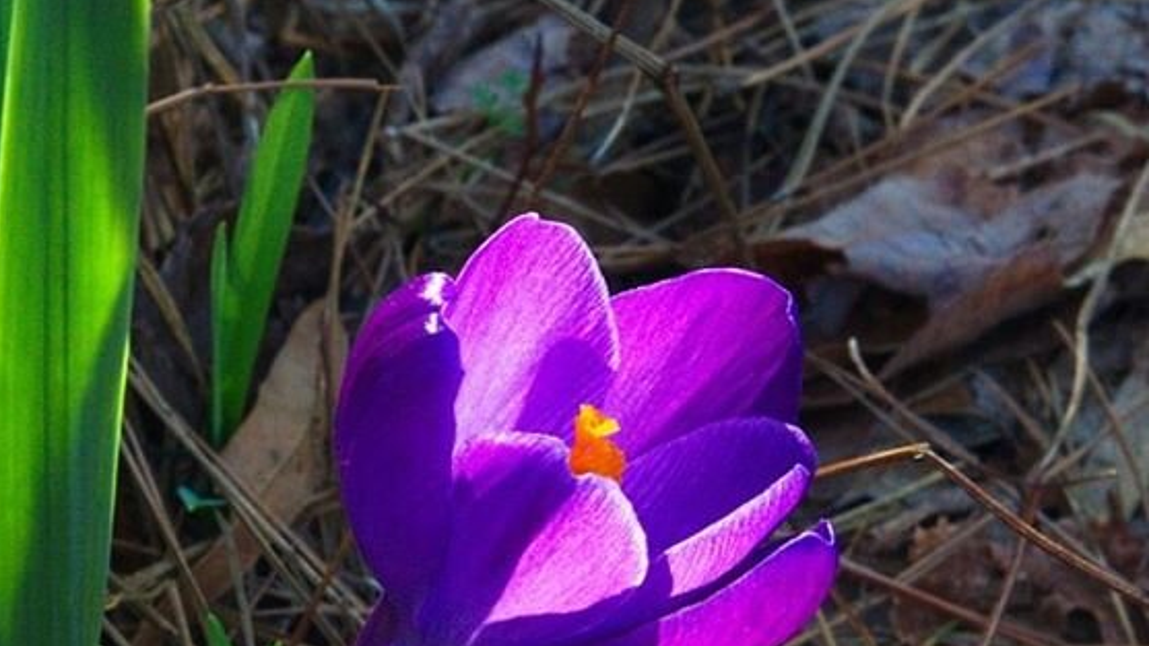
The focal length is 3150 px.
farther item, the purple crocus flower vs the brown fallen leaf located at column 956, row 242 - The brown fallen leaf
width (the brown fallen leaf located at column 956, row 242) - 4 centimeters
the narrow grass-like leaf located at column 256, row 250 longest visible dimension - 6 centimeters
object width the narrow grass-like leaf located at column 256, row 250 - 1 centimeter
